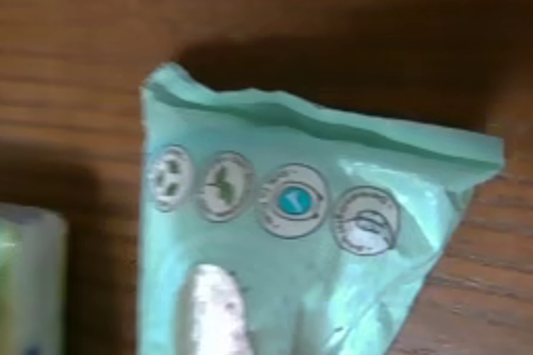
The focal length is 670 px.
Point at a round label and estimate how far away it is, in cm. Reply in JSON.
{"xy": [366, 221], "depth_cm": 12.6}
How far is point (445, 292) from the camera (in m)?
0.154
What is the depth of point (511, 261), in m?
0.148
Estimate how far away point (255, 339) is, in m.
0.129
